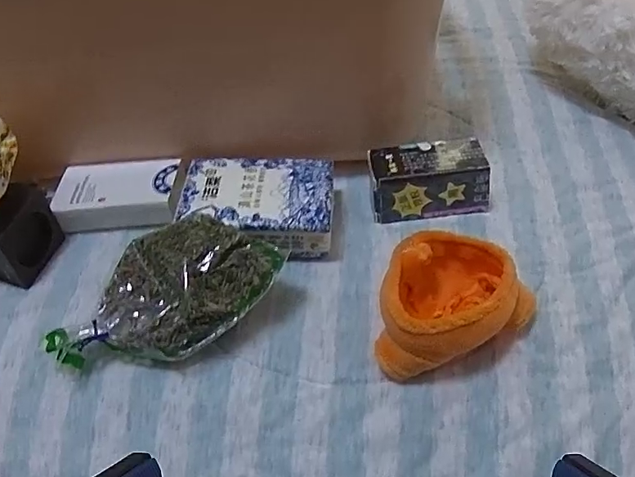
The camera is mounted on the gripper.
Express, in the camera's frame, the shift needed to bring the tan plastic bin @ (257,11) to the location of the white box @ (121,192): left/right, up/down, forward/back. Use centimetres.
left 6.3 cm, then down 6.0 cm, then forward 3.8 cm

Compared to the tan plastic bin @ (257,11), is the small black box @ (420,181) more to the left or to the right in this photo?
right

Going by the photo, to move the white box @ (121,192) to where the blue-and-white floral box @ (279,200) is, would you go right or left?
right

On screen, must the tan plastic bin @ (257,11) move down or up to reach the blue-and-white floral box @ (279,200)?
down

Is the width of the small black box @ (420,181) too great for fingers that open to 2 cm?
yes

